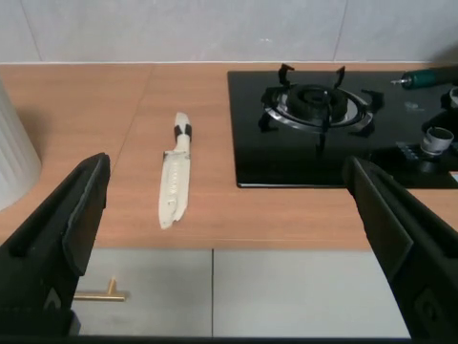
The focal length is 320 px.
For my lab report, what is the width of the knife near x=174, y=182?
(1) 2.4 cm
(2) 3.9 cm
(2) 3.9 cm
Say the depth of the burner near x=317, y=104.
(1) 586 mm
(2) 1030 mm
(1) 586 mm
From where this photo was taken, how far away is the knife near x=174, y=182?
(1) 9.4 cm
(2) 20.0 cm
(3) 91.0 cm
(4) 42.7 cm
(4) 42.7 cm
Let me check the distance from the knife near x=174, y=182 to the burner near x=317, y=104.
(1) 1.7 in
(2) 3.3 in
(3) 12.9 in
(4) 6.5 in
(3) 12.9 in
